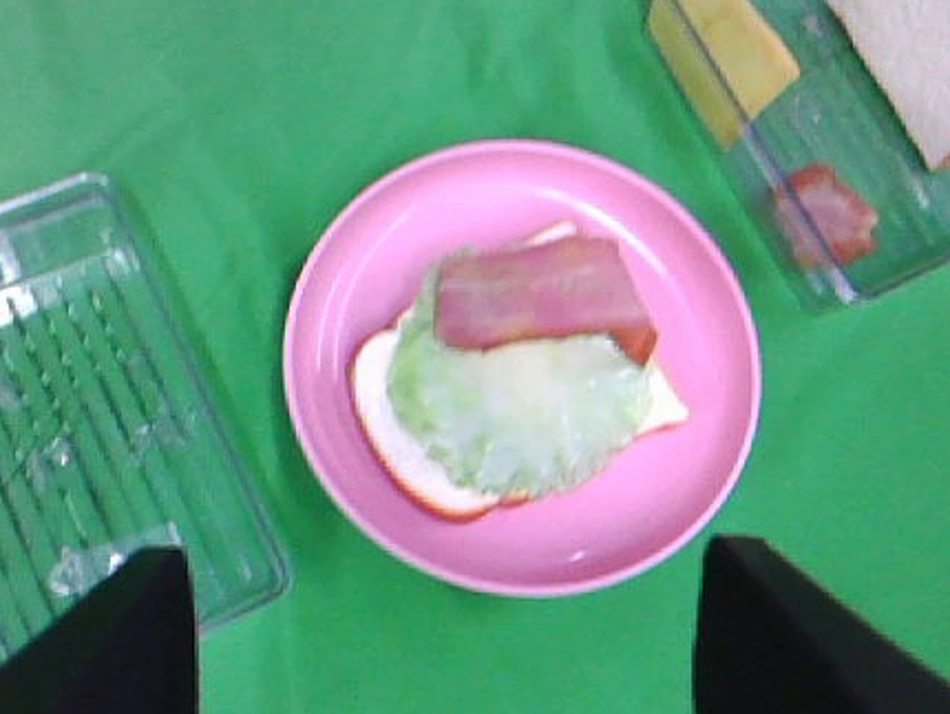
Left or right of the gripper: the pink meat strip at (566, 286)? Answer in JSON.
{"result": "right"}
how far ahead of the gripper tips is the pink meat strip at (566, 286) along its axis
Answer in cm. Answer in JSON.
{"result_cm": 33.3}
